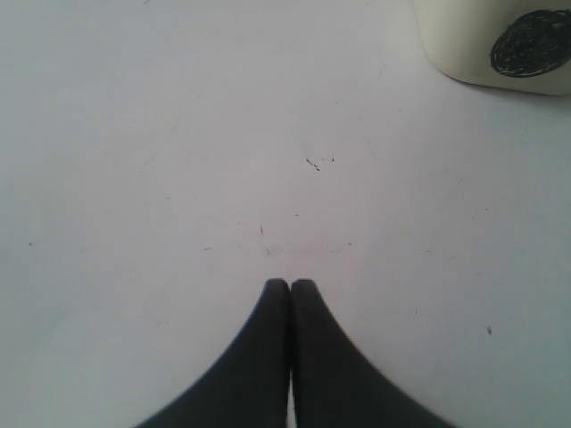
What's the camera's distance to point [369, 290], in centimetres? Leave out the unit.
24.9
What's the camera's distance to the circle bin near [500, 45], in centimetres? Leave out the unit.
35.7
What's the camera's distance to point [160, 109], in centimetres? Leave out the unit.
32.7
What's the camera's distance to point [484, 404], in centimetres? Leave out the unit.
21.5
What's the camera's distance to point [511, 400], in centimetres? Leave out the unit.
21.8
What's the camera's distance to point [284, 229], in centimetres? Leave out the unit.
26.8
